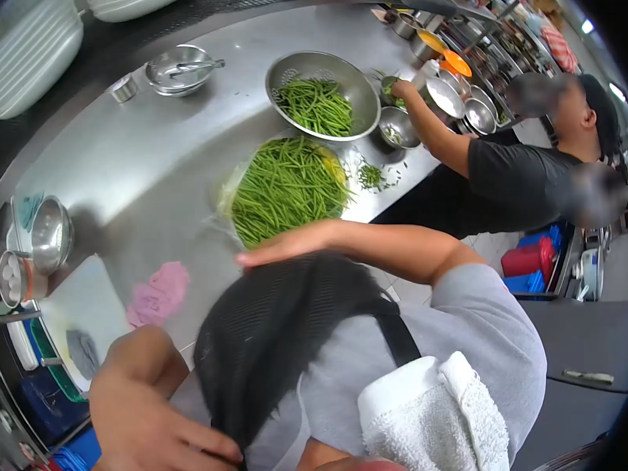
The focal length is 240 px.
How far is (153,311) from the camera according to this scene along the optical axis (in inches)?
20.19

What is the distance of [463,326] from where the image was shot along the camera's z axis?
0.565ft

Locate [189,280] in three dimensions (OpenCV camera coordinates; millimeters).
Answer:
(-324, 118, 567)

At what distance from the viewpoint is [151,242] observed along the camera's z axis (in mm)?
539

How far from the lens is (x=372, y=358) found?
0.183 meters

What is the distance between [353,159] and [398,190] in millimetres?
196

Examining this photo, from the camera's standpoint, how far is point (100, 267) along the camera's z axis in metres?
0.494

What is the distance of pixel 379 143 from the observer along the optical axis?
0.743 metres

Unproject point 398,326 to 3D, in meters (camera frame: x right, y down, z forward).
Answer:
(0.081, 0.084, 0.206)

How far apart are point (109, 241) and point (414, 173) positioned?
3.317 feet

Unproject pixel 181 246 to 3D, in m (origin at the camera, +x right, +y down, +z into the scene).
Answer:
(-0.343, 0.029, 0.565)

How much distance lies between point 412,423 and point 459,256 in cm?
27.7

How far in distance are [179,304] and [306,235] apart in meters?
0.455

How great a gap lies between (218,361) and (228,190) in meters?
0.423

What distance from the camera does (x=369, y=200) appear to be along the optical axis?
28.54 inches

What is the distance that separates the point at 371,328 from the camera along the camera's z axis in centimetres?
21.2

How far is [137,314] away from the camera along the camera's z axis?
0.498 meters
